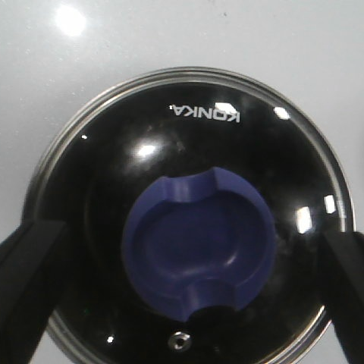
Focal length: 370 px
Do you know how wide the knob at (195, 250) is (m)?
0.060 m
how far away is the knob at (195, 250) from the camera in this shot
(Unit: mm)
148 mm
